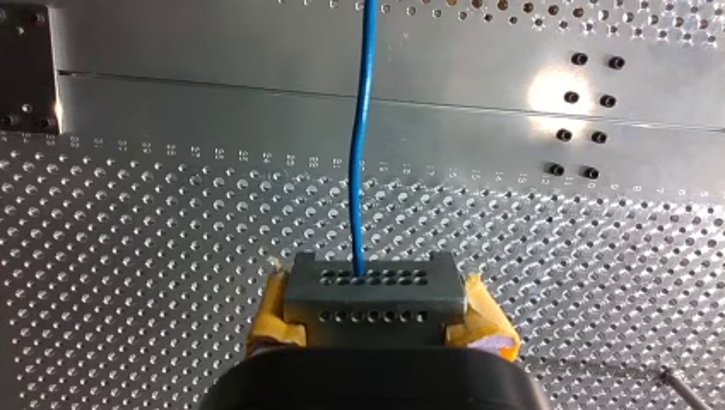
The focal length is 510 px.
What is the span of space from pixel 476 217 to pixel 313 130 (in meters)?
0.161

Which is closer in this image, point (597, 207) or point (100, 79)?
point (100, 79)

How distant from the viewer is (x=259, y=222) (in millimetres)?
455

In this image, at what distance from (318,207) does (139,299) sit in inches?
7.46

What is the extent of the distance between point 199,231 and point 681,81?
0.424 m

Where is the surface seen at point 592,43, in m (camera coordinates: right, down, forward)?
(0.181, -0.140, 0.410)

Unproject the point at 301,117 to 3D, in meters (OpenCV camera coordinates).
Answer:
(-0.052, -0.085, 0.427)

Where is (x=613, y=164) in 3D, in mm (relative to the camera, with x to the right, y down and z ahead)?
(211, -47, 441)

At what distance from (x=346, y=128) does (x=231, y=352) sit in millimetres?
241

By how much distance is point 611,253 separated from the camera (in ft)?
1.528

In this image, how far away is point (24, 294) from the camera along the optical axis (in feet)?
1.569

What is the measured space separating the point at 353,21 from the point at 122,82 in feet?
0.632

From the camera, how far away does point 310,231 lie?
1.506 ft

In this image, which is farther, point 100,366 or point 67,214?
point 100,366

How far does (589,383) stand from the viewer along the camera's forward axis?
0.508 m

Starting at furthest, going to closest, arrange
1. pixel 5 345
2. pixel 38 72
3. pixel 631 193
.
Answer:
pixel 5 345, pixel 631 193, pixel 38 72

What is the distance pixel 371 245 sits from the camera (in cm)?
46.2

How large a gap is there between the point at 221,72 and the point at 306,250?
0.166 meters

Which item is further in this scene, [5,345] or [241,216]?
[5,345]

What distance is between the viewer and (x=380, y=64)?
41.5cm

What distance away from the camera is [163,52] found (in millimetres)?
411

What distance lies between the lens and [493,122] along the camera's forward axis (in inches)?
16.88

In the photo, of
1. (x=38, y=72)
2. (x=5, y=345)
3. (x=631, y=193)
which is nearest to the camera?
(x=38, y=72)
